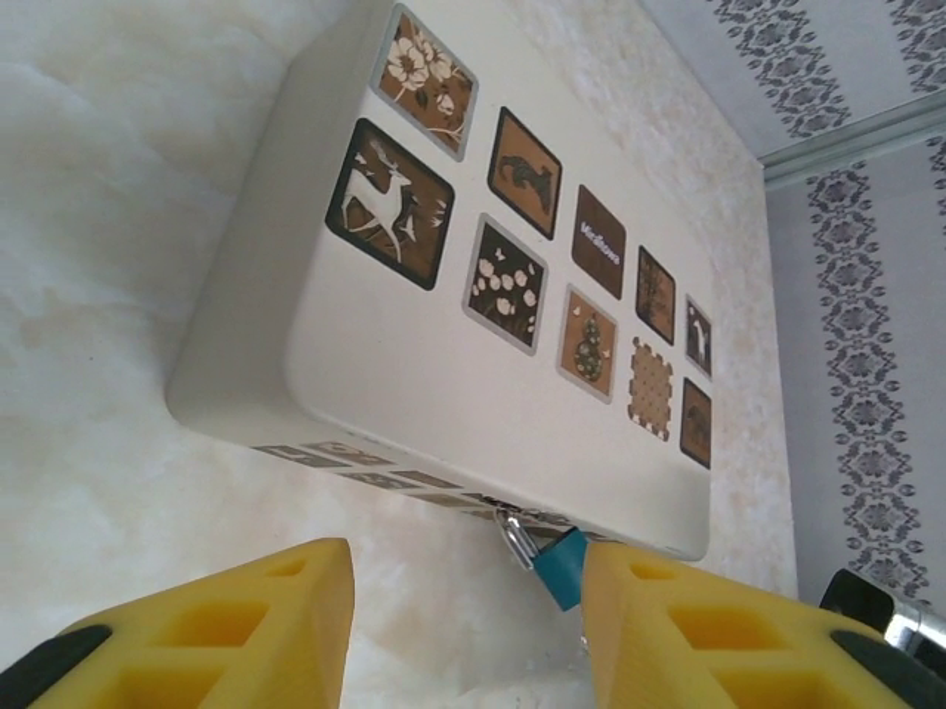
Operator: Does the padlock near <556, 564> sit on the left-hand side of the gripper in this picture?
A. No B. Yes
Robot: A
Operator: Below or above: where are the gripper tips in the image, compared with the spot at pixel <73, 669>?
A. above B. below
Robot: A
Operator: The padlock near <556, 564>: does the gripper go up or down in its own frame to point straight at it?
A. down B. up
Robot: A
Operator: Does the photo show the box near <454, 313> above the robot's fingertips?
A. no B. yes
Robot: B
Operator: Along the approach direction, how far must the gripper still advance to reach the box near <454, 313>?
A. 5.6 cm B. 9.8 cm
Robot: B
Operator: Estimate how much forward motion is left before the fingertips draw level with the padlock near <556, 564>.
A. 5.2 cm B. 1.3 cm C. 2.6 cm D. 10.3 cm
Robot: D
